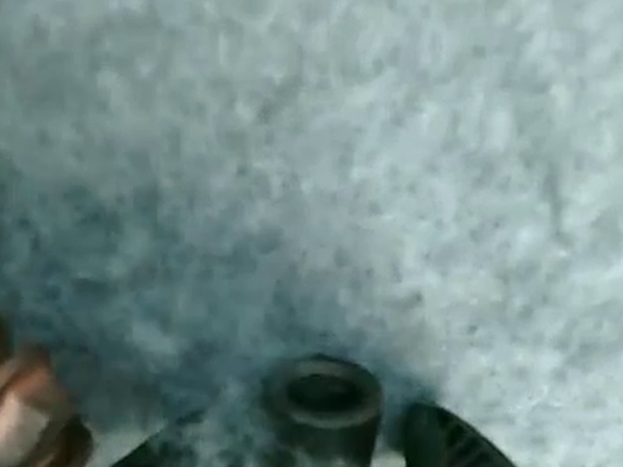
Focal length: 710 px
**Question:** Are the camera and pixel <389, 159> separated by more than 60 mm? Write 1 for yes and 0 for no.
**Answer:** 1

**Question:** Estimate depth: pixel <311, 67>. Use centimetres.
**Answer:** 9.4

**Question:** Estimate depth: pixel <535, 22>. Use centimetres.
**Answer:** 9.3

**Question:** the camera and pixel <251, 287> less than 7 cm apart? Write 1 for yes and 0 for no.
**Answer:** 0

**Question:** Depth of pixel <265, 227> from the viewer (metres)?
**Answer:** 0.103

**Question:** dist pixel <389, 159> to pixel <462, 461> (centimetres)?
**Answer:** 4.5

